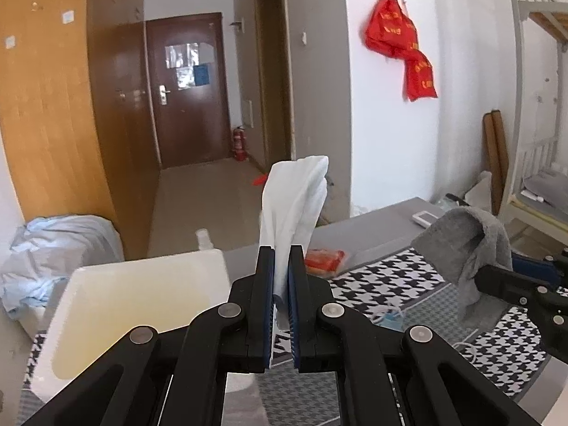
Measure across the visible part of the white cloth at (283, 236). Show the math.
Physical size ≈ 2.3 cm
Edges: (260, 230), (308, 244)
Apparent size = √((308 - 260)² + (244 - 230)²) = 50 px
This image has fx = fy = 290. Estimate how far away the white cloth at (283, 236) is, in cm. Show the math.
Distance from the camera = focal length · physical size / apparent size = 290 · 2.3 / 50 = 13.3 cm
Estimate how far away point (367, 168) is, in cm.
158.1
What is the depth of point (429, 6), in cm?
138.8
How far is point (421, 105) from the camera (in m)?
1.58
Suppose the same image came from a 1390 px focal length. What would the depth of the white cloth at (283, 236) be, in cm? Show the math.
Distance from the camera = focal length · physical size / apparent size = 1390 · 2.3 / 50 = 63.9 cm
